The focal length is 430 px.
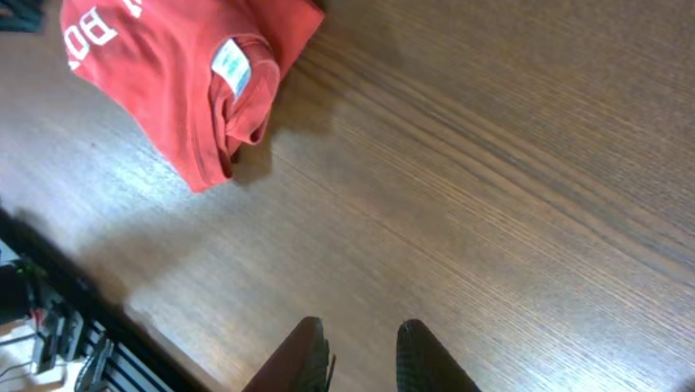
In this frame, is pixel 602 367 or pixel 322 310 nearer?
pixel 602 367

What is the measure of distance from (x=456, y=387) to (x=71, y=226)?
0.538 m

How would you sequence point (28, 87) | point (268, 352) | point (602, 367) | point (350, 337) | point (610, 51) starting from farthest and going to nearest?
point (28, 87) > point (268, 352) > point (350, 337) > point (602, 367) > point (610, 51)

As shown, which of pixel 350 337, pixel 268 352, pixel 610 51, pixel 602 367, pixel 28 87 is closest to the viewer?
pixel 610 51

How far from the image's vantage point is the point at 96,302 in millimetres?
482

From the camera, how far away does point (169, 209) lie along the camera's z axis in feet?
1.378

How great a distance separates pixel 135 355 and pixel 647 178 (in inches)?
18.82

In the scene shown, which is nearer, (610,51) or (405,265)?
(610,51)

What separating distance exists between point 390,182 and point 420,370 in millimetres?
253

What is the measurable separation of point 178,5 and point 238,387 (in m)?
0.336

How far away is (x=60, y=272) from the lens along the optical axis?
0.499 meters

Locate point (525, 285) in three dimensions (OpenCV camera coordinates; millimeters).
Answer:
(122, 61, 287)

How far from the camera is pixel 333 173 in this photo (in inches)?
13.34

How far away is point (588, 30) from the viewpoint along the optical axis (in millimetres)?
252

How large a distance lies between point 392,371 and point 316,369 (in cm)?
28.2

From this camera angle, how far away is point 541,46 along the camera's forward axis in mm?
264

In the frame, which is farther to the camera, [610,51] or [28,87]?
[28,87]

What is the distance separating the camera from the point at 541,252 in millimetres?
280

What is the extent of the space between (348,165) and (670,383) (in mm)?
254

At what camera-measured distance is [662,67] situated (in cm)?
23.8

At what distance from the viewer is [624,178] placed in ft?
0.833

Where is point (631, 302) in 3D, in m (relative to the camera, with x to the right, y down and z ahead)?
(0.179, 0.067, 0.261)

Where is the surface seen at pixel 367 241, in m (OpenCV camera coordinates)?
(0.016, 0.036, 0.334)
